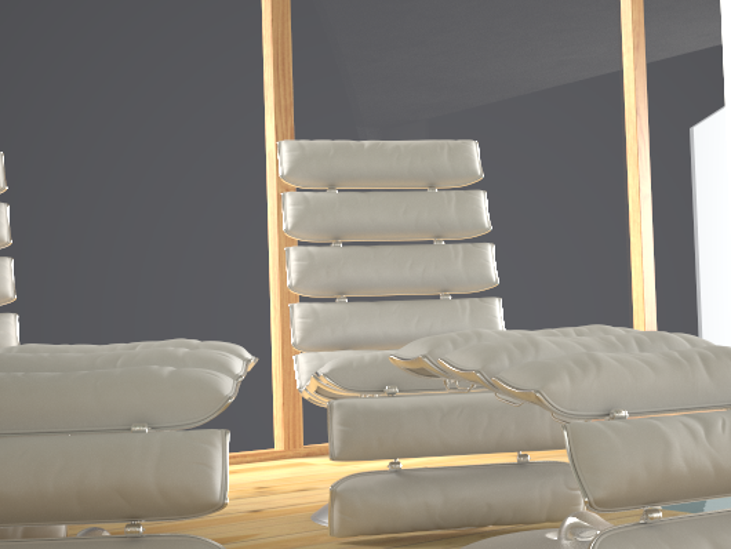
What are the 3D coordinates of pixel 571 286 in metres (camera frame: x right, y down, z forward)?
(0.88, 0.05, 5.18)

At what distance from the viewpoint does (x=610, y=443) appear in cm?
172

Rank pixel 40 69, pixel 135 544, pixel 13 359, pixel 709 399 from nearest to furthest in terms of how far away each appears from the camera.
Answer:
pixel 135 544 < pixel 709 399 < pixel 13 359 < pixel 40 69

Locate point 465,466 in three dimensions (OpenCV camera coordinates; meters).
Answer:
(0.21, 0.41, 2.60)

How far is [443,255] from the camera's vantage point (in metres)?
3.23

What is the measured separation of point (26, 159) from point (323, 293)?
3.98ft

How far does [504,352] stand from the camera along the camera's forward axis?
77.9 inches

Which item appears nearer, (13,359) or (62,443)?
(62,443)

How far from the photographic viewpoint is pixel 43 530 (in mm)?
2614

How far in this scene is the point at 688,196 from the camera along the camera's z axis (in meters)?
5.65

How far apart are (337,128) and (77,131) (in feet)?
3.28

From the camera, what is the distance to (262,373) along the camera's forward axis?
4.30 m

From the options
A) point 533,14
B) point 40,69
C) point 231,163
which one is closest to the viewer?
point 40,69

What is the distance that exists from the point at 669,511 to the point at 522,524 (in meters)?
0.37

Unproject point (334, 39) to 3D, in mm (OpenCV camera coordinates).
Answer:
(-114, -872, 4549)

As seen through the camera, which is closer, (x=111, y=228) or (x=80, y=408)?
(x=80, y=408)

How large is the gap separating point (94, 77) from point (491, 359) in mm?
2436

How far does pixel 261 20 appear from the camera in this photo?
14.3ft

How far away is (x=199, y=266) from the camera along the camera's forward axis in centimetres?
418

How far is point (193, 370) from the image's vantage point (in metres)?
1.99

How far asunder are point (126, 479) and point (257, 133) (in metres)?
2.66

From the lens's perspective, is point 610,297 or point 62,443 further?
point 610,297

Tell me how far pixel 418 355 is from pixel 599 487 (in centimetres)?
50
